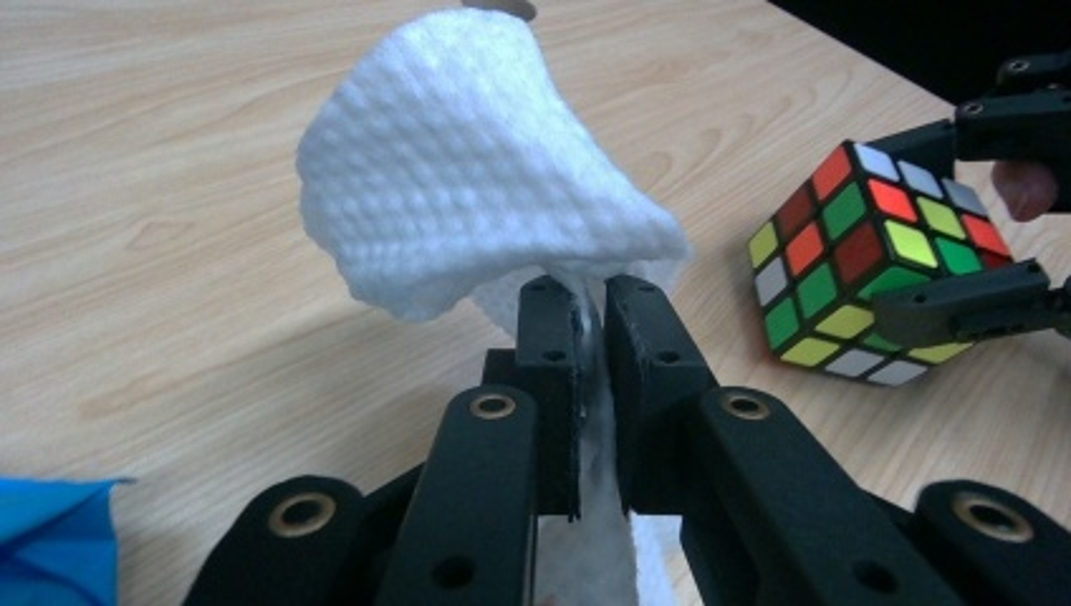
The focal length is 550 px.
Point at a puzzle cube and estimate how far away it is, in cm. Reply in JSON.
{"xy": [880, 228], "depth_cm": 16.1}
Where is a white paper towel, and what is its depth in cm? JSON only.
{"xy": [466, 195], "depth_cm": 10.1}
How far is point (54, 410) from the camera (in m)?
0.15
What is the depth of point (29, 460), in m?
0.14
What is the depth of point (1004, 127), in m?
0.18
